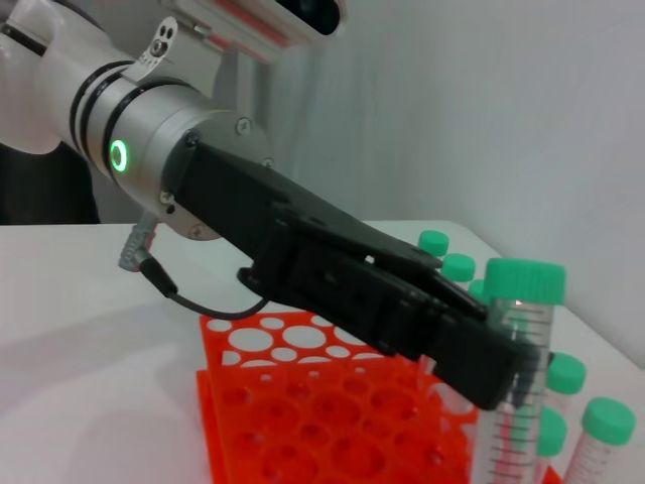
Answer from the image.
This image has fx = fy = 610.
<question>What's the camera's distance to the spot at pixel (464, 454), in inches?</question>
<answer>14.8 inches</answer>
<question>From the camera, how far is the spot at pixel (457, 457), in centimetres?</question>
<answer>37.4 centimetres</answer>
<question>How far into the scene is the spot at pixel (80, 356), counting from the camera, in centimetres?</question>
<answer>47.3 centimetres</answer>
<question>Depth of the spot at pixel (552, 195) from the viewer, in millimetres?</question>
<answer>660 millimetres</answer>
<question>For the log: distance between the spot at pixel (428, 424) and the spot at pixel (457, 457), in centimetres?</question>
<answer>2.8 centimetres</answer>
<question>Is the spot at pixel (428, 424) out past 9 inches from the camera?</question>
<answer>yes</answer>
